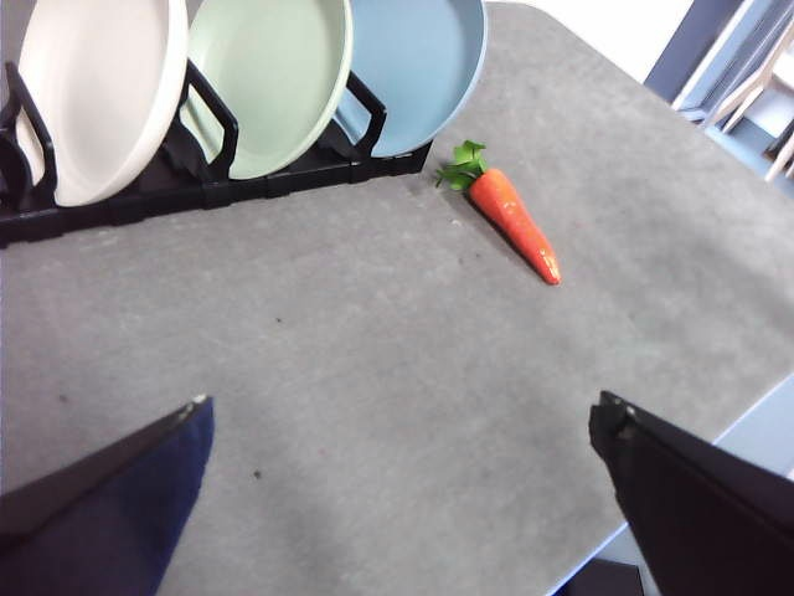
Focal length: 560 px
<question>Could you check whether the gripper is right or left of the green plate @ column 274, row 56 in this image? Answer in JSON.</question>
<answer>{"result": "right"}</answer>
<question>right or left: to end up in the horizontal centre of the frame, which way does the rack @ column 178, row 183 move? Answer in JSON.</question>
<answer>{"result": "right"}</answer>
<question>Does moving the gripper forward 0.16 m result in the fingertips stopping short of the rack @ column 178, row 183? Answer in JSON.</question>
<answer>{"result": true}</answer>
